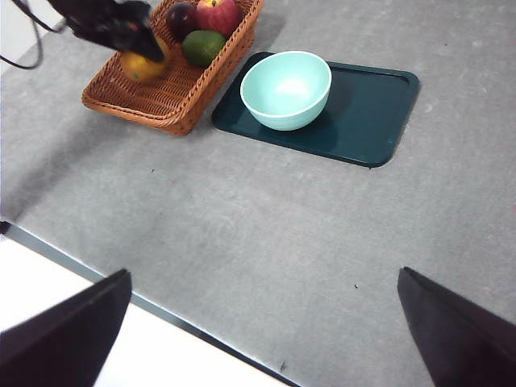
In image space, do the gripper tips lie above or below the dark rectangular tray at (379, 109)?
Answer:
Below.
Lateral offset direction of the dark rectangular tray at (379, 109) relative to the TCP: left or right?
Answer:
Right.
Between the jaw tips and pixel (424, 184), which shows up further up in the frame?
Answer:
Pixel (424, 184).
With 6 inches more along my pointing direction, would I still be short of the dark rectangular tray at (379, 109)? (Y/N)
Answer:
Y.
